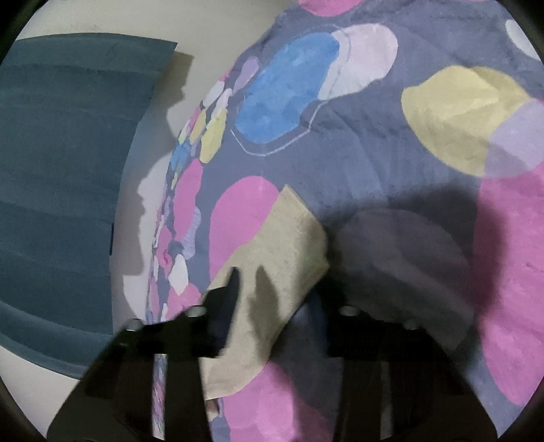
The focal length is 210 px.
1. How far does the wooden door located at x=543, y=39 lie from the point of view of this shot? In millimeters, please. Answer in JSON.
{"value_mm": null}
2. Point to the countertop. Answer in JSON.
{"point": null}
